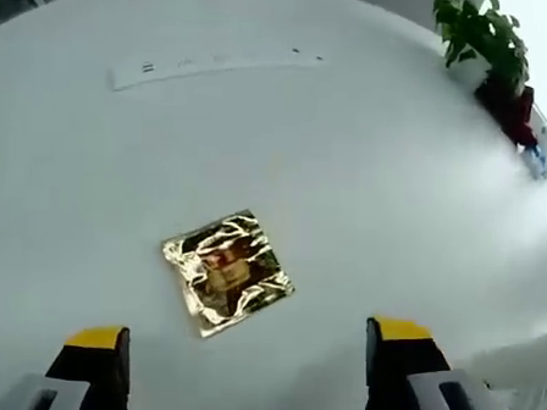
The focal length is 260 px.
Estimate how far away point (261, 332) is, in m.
0.142
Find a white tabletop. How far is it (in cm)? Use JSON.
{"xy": [31, 193], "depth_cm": 15.9}
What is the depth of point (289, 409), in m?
0.119
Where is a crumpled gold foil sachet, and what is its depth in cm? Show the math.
Pixel: (226, 272)
Opposite edges: (203, 227), (249, 315)
Span in pixels = sqrt((249 - 203)**2 + (315 - 227)**2) = 99 px
Real span ~ 6.3 cm
Depth = focal length * real span / span in pixels = 260 * 6.3 / 99 = 16.5 cm
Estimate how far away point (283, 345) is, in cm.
13.9
